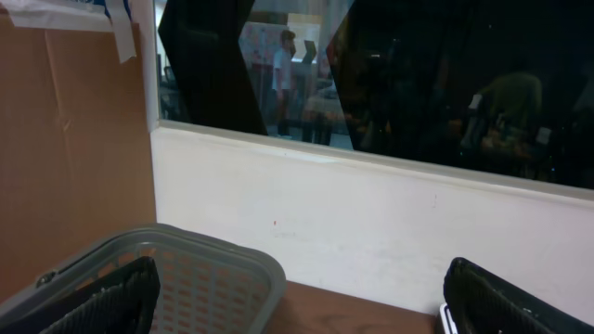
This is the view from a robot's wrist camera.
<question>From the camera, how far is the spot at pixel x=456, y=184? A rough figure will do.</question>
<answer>64 cm</answer>
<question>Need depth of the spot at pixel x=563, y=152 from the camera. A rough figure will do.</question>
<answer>62 cm</answer>
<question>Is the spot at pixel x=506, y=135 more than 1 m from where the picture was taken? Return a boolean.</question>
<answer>False</answer>
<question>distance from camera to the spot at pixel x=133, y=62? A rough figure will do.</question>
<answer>67 cm</answer>
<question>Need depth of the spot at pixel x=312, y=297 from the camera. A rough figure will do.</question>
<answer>76 cm</answer>
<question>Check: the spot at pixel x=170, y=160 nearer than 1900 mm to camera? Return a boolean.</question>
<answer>True</answer>
